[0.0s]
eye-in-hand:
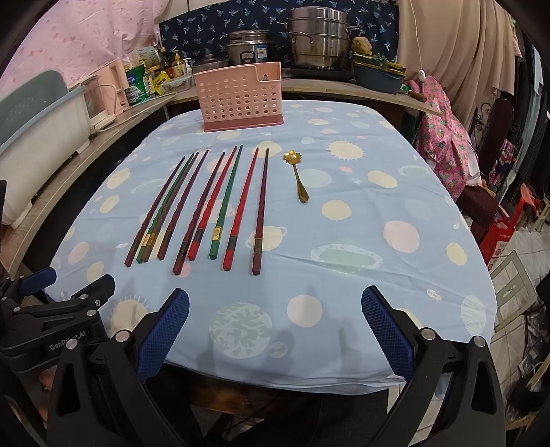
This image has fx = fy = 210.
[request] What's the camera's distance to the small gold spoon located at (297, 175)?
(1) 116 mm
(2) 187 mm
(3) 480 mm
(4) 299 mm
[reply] (4) 299 mm
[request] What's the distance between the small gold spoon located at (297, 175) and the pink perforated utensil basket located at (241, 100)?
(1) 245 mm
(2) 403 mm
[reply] (1) 245 mm
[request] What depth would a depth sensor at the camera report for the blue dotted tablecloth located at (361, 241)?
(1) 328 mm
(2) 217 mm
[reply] (2) 217 mm
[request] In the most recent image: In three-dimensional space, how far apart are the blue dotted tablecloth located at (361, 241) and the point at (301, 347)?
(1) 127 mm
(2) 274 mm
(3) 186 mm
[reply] (1) 127 mm
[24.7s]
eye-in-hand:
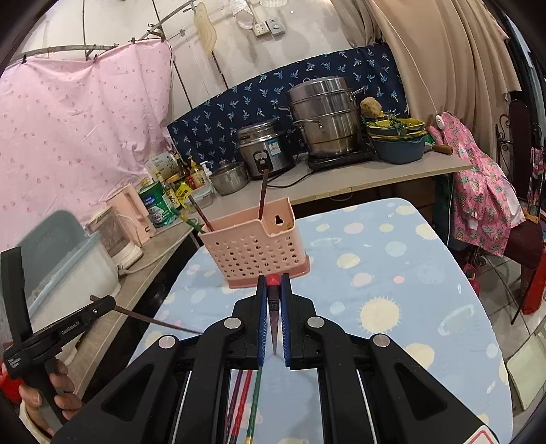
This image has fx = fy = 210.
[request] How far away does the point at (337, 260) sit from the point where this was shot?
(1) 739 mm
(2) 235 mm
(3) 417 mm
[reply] (3) 417 mm
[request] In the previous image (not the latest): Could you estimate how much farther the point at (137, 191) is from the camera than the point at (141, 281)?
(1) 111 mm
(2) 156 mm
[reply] (1) 111 mm
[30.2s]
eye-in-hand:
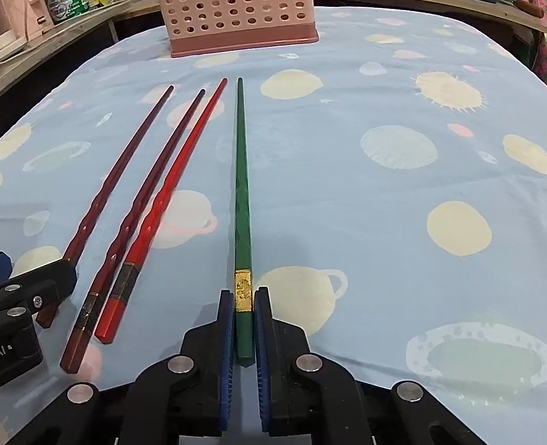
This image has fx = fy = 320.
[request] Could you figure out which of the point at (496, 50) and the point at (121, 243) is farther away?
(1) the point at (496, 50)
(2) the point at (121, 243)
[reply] (1) the point at (496, 50)
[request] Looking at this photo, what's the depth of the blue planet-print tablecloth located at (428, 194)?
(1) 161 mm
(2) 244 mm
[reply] (1) 161 mm
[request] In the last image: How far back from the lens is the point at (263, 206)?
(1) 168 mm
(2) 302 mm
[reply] (1) 168 mm
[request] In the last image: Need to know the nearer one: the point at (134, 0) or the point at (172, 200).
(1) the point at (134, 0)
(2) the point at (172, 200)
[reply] (2) the point at (172, 200)
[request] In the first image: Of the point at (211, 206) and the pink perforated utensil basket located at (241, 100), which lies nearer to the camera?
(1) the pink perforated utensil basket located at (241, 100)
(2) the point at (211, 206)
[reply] (2) the point at (211, 206)
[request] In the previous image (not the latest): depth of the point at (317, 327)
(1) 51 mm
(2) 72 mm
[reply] (2) 72 mm
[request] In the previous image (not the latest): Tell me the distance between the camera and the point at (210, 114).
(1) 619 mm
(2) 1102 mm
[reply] (2) 1102 mm
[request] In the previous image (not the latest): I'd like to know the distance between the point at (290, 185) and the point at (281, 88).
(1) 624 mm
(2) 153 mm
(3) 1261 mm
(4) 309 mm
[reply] (1) 624 mm
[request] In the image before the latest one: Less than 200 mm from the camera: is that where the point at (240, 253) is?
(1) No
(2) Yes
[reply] (1) No
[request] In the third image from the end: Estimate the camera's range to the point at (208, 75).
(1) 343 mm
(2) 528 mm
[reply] (1) 343 mm
